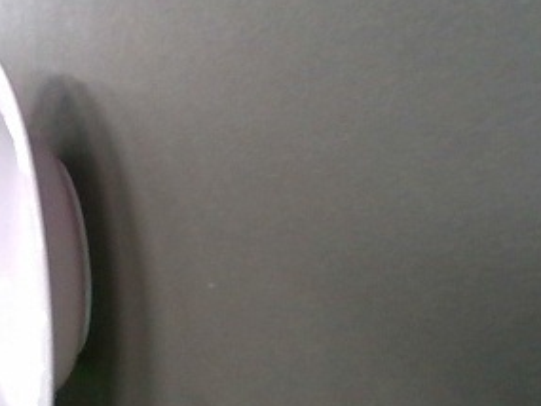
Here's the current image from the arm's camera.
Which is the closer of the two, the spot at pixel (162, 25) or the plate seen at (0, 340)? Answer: spot at pixel (162, 25)
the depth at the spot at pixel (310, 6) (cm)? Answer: 18
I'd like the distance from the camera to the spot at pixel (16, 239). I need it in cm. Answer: 41
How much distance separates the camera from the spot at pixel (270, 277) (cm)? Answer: 20
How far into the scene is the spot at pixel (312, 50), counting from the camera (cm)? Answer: 18
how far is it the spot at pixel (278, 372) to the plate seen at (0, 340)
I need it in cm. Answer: 27
